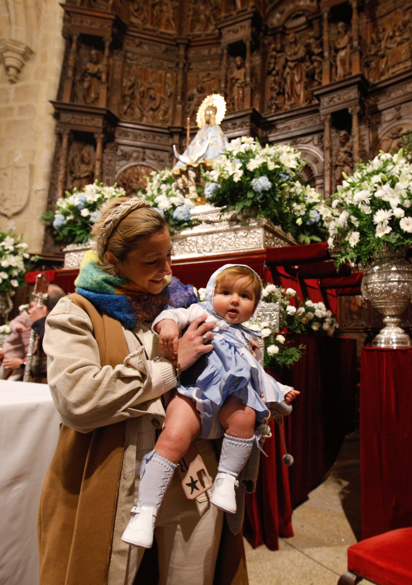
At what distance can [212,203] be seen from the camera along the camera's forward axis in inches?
149

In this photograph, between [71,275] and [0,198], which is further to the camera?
[0,198]

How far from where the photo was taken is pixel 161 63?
9.09 metres

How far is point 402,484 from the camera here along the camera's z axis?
234 cm

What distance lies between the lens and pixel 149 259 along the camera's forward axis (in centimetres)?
122

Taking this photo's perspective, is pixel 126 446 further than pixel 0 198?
No

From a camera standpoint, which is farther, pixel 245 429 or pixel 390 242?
pixel 390 242

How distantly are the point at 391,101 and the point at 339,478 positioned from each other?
6278 millimetres

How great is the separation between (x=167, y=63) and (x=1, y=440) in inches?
380

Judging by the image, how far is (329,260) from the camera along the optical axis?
3258 millimetres

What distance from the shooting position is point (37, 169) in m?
8.25

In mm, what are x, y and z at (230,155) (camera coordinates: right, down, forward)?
(227, -1282, 3629)

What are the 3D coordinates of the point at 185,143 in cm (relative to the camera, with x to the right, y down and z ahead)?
(-44, -328, 852)

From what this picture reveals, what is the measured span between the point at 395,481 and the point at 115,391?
83.1 inches

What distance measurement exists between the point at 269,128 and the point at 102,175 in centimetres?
366

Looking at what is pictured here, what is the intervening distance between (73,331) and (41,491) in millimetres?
927

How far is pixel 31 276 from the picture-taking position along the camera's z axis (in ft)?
16.2

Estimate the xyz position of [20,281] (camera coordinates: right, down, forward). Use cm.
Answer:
(-264, -16, 553)

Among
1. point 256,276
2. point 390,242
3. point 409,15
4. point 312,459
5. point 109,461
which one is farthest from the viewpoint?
point 409,15

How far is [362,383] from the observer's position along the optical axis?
2537 millimetres

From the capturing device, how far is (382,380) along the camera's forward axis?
96.3 inches

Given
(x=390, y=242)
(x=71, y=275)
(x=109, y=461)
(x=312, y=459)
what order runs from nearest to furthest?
(x=109, y=461)
(x=390, y=242)
(x=312, y=459)
(x=71, y=275)

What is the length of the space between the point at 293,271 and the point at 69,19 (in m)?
8.66
